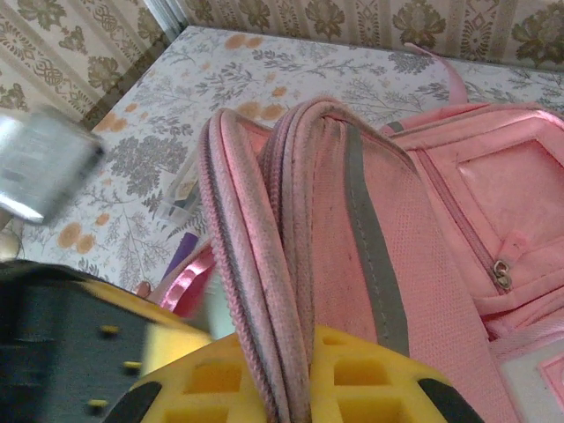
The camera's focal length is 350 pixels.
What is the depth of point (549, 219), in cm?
27.5
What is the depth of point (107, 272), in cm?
42.7
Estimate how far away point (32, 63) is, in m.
0.555
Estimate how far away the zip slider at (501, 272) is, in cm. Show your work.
True size: about 2.4 cm
Edges: (499, 260), (504, 290)
Apparent size = sqrt((504 - 499)^2 + (290 - 260)^2) = 30 px
Distance from the camera = focal length * true size / apparent size = 350 * 2.4 / 30 = 28.0 cm
